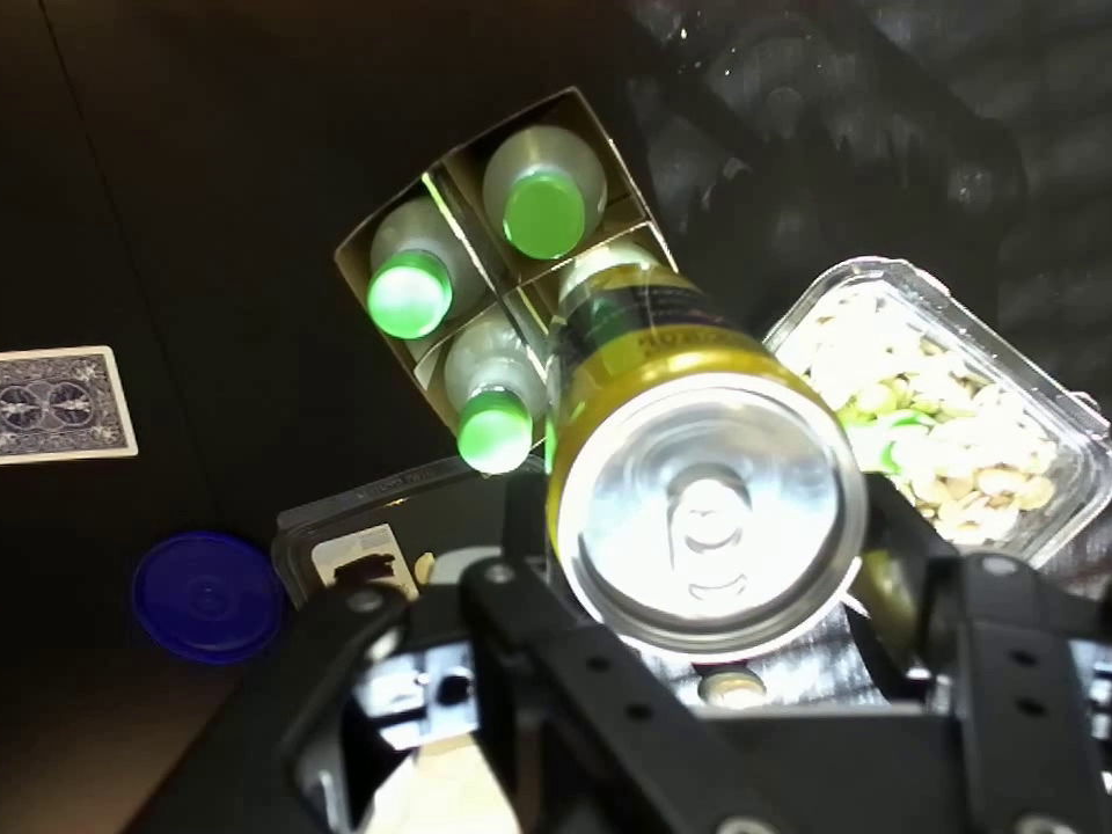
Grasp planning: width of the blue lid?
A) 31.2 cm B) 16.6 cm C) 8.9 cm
C) 8.9 cm
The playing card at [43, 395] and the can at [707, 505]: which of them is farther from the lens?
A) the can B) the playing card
B) the playing card
